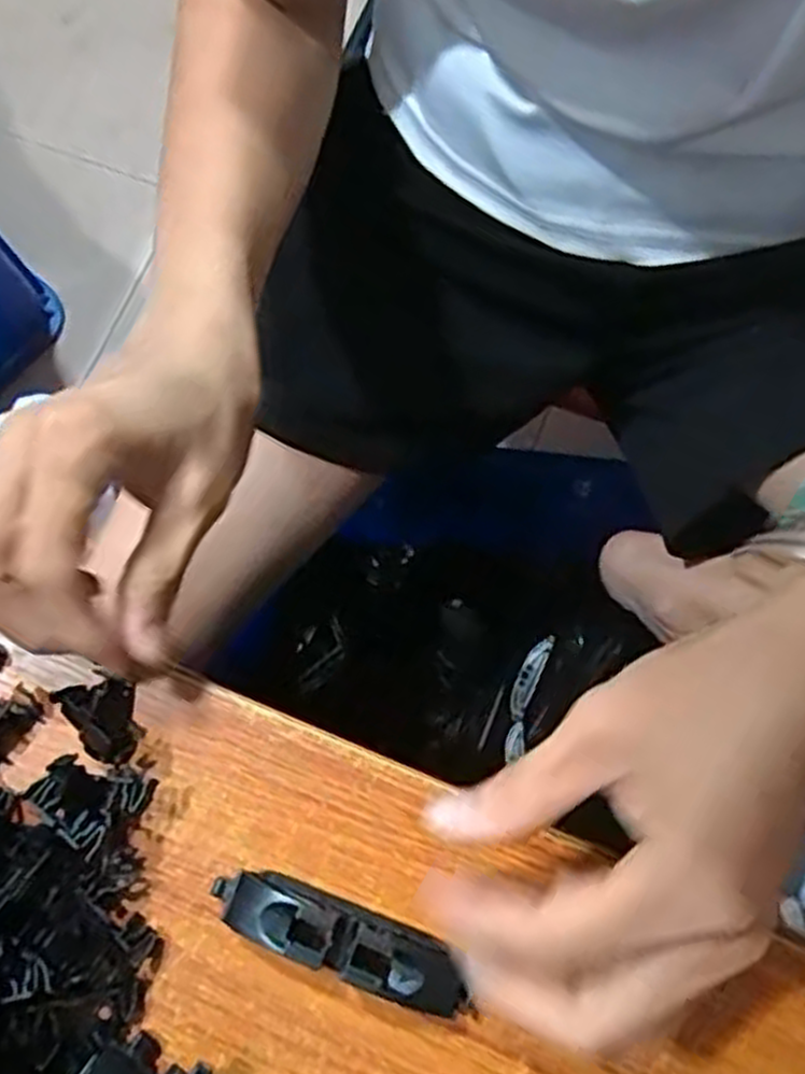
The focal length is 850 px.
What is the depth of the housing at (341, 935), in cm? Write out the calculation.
Edge pixels: (210, 890), (468, 996)
Real size ≈ 8.4 cm
Size in pixels = sqrt((468 - 210)^2 + (996 - 890)^2) = 279 px
Depth = focal length * real size / size in pixels = 850 * 8.4 / 279 = 25.6 cm
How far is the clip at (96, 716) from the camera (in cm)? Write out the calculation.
Edge pixels: (49, 699), (135, 699)
Real size ≈ 2.8 cm
Size in pixels = 135 - 49 = 86 px
Depth = focal length * real size / size in pixels = 850 * 2.8 / 86 = 27.7 cm
